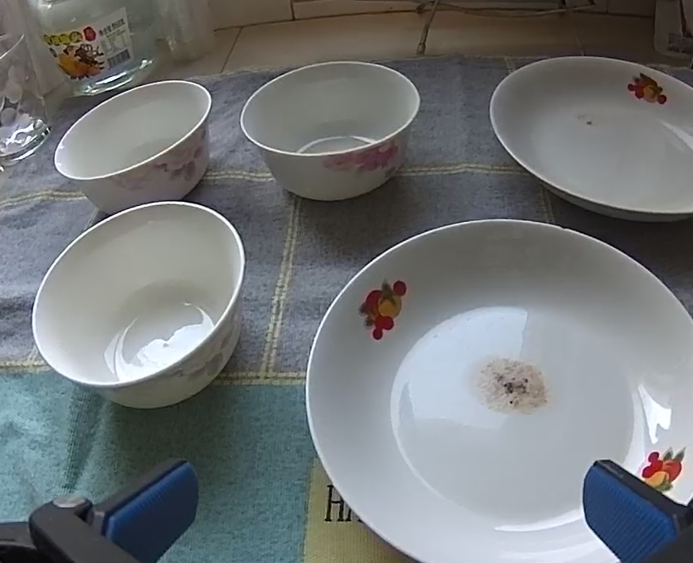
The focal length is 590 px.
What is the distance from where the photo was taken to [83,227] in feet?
1.272

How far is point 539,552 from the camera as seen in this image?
0.665ft

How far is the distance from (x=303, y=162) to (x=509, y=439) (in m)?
0.183

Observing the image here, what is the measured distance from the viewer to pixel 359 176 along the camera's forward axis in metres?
0.342

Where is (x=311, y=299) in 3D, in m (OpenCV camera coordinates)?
(-0.019, 0.010, 0.321)

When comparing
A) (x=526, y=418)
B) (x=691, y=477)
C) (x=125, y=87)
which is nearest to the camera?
(x=691, y=477)

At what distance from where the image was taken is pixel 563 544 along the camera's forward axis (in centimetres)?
20.6

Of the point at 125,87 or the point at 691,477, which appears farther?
the point at 125,87

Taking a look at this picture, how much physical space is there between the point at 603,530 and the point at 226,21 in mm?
594

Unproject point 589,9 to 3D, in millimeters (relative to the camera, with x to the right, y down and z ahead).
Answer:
(248, -290, 541)

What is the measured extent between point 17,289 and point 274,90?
8.44 inches

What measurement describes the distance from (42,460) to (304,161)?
0.701 ft

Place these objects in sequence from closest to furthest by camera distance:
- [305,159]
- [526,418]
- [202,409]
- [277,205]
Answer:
[526,418] → [202,409] → [305,159] → [277,205]

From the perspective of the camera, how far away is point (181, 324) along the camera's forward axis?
307 mm

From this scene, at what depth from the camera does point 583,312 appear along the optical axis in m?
0.282

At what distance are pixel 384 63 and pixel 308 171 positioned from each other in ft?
0.661

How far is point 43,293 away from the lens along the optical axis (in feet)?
0.899

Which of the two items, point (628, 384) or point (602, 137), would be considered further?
point (602, 137)

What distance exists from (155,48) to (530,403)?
48.0 cm

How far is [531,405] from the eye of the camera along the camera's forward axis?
10.16 inches

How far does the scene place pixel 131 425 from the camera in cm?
27.7

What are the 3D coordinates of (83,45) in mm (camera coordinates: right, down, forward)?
(-241, -216, 474)

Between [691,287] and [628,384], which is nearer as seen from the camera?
[628,384]
